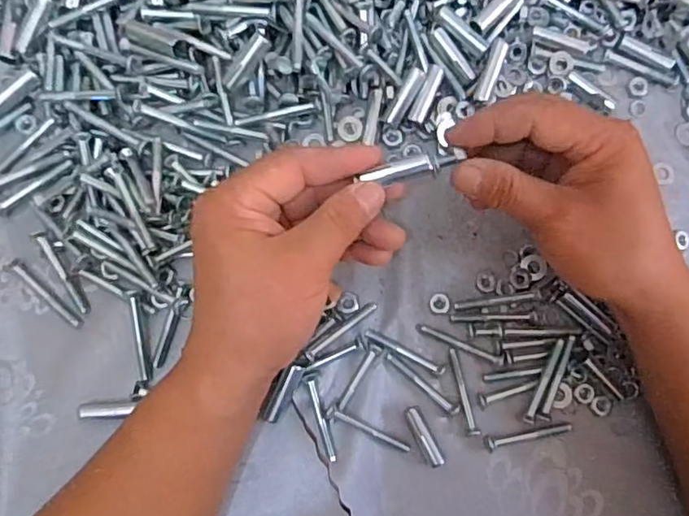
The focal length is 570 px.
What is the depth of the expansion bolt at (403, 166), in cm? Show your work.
Edge pixels: (357, 181), (463, 154)
Actual span ≈ 5.8 cm
Span in pixels = √((463 − 357)² + (181 − 154)²) = 109 px
Depth = focal length × actual span ÷ span in pixels = 570 × 5.8 ÷ 109 = 30.3 cm
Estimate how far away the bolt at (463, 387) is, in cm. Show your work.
Edge pixels: (450, 349), (474, 435)
Actual span ≈ 5.7 cm
Span in pixels = √((474 − 450)² + (435 − 349)²) = 89 px
Depth = focal length × actual span ÷ span in pixels = 570 × 5.7 ÷ 89 = 36.5 cm
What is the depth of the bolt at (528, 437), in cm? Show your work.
Edge pixels: (484, 444), (572, 427)
Actual span ≈ 5.6 cm
Span in pixels = √((572 − 484)² + (444 − 427)²) = 90 px
Depth = focal length × actual span ÷ span in pixels = 570 × 5.6 ÷ 90 = 35.5 cm
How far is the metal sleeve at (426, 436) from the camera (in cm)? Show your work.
Edge pixels: (408, 407), (439, 466)
Actual span ≈ 4.2 cm
Span in pixels = √((439 − 408)² + (466 − 407)²) = 67 px
Depth = focal length × actual span ÷ span in pixels = 570 × 4.2 ÷ 67 = 35.7 cm
